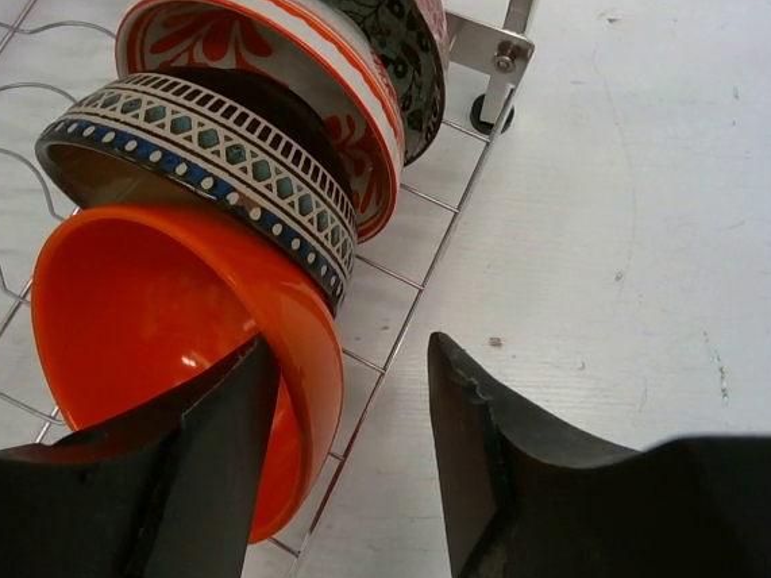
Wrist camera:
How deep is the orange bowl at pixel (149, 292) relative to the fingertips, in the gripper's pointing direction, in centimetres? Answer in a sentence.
Only counting the approach direction, the orange bowl at pixel (149, 292) is forward of the fingertip plane by 3.3cm.
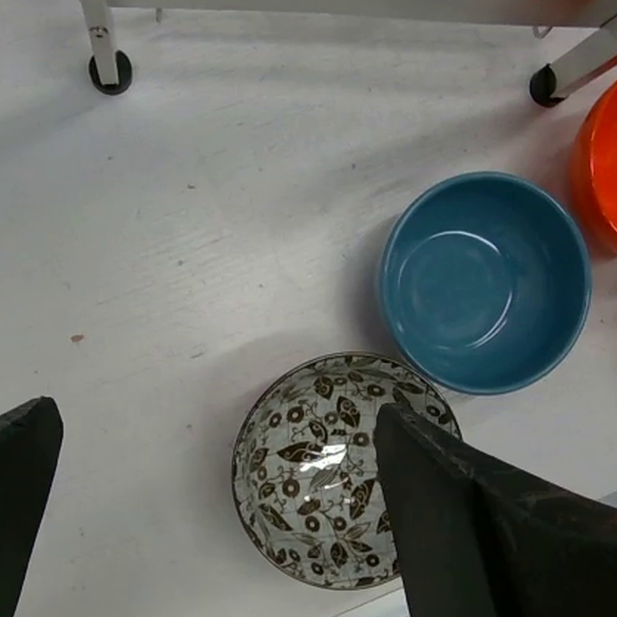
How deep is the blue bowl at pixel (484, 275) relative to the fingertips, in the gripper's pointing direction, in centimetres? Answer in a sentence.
Only counting the approach direction, the blue bowl at pixel (484, 275) is forward of the fingertip plane by 17.0cm.
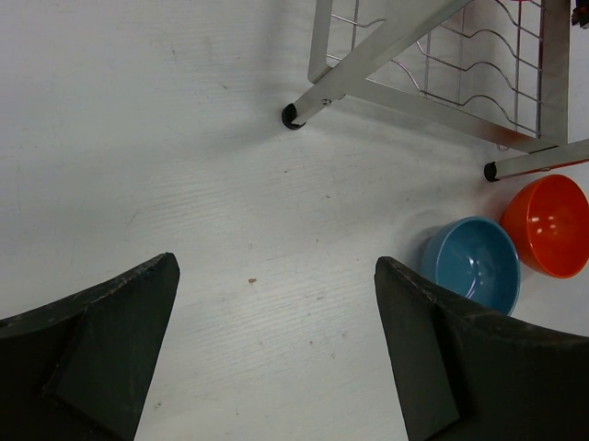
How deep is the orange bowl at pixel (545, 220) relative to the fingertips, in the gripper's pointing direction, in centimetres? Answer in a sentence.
Only counting the approach direction, the orange bowl at pixel (545, 220) is forward of the fingertip plane by 19.1cm.
